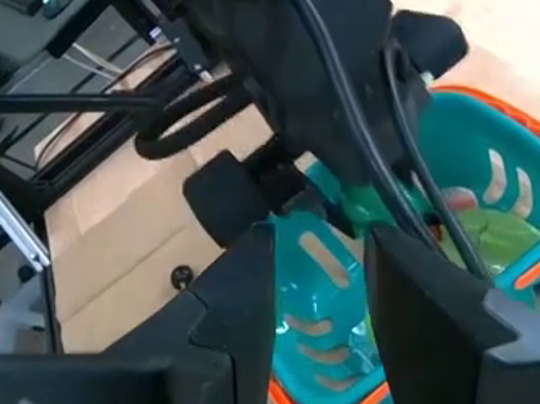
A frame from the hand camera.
**Question:** How big is the gap between the gripper tips and the basket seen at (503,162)? Answer in centimeters. Answer in JSON.
**Answer:** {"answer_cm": 32}

